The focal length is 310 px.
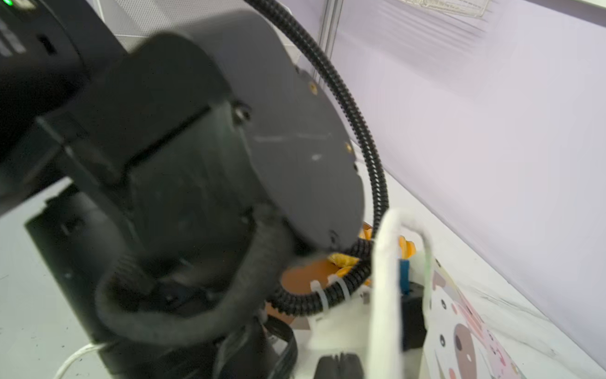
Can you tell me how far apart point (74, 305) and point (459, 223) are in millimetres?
606

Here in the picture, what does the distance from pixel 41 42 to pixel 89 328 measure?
0.281 ft

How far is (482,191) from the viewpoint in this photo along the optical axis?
52.9 cm

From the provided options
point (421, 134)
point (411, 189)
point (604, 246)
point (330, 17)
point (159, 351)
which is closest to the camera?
point (159, 351)

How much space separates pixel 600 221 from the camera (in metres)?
0.389

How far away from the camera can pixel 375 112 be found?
0.720 meters

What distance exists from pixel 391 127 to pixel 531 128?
28.9 centimetres

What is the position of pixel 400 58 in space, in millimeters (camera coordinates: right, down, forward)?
(207, -257, 634)

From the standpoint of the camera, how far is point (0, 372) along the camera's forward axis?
312mm

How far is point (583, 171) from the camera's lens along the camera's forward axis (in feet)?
1.302

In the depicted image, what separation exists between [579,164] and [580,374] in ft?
0.891

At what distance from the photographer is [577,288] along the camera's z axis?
1.401ft

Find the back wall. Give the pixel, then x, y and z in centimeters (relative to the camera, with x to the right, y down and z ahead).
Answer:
[570, 118], at (37.8, -9.4, 40.0)

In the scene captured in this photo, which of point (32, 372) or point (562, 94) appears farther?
point (562, 94)

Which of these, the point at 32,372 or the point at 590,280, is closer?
the point at 32,372

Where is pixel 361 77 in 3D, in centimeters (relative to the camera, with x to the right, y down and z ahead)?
(14.5, -25.2, 73.9)

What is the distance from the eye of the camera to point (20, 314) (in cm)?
35.3

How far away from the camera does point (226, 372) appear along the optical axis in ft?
0.398
